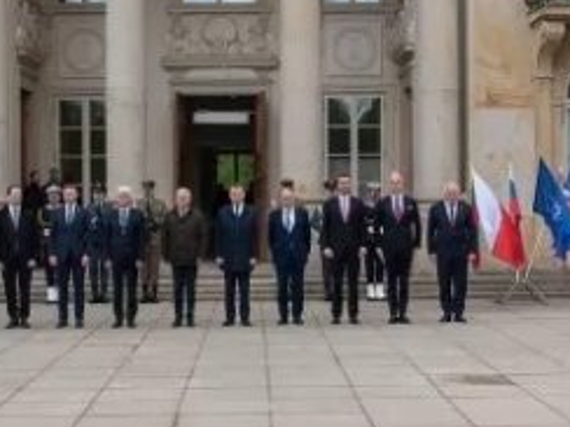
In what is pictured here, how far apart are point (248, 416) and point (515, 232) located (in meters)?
14.7

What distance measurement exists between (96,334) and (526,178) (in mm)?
12371

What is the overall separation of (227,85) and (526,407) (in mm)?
21471

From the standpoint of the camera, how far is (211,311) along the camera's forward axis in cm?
2453

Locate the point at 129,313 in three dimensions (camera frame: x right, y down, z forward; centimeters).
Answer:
(-229, 148, 2155)

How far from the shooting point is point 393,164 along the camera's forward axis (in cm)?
3327

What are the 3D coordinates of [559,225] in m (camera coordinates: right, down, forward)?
(4.90, 0.21, 26.21)

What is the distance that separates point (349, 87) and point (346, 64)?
0.54 m

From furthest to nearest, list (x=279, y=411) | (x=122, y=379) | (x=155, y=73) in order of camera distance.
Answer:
1. (x=155, y=73)
2. (x=122, y=379)
3. (x=279, y=411)

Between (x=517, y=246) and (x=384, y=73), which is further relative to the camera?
(x=384, y=73)

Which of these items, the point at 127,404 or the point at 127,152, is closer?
the point at 127,404

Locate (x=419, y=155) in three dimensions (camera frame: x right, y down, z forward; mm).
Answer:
(2726, -1183, 29791)

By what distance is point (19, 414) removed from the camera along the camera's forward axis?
1228cm

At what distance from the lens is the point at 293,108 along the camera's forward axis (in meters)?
29.5

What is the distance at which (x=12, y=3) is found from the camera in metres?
30.4

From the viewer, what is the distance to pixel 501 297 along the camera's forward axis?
88.8 feet

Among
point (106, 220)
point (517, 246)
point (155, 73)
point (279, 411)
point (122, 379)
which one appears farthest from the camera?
point (155, 73)

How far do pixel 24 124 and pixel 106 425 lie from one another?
2215 cm

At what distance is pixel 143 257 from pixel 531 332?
698 cm

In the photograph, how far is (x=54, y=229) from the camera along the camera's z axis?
71.3 feet

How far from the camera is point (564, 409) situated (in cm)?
1237

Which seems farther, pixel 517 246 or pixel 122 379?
pixel 517 246

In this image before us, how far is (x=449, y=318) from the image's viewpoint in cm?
2205
